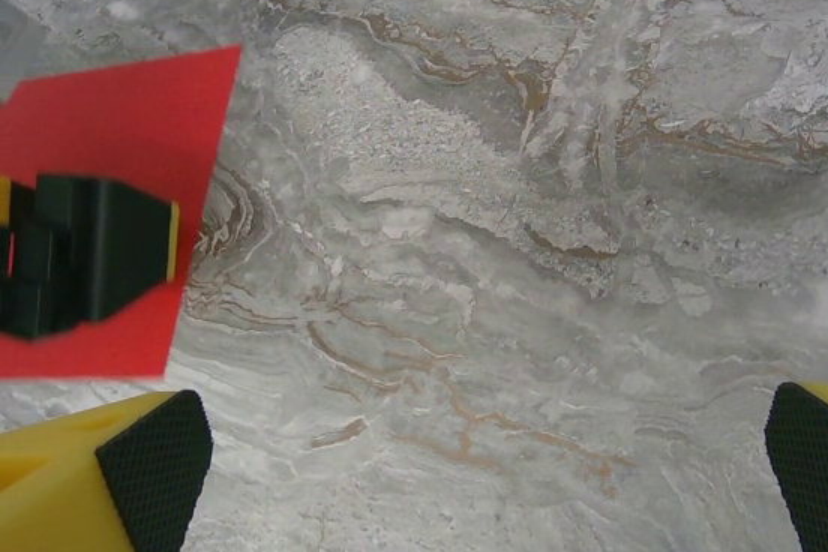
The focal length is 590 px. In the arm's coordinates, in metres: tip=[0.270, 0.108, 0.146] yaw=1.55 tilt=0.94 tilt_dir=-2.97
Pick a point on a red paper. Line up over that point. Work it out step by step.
Red paper: at (141, 125)
Going straight down, the gripper lands at: (587, 457)
Gap right in the picture ≈ -0.238 m
Gap up in the picture ≈ 0.182 m
Picture right, in the arm's axes = (cos(yaw), sin(yaw)) = (cos(1.55), sin(1.55)) = (0.021, 1.000)
Picture up, in the arm's axes = (-sin(yaw), cos(yaw)) = (-1.000, 0.021)
Move = gap right · picture right + gap up · picture up = -0.238 · (0.021, 1.000) + 0.182 · (-1.000, 0.021) = (-0.187, -0.234) m
Goal = tip + move = (0.270, 0.108) + (-0.187, -0.234) = (0.083, -0.126) m
Distance to move = √((-0.187)² + (-0.234)²) = 0.300 m
Lined up before moving (within 0.02 m)? 0.300 ≥ 0.02, so no
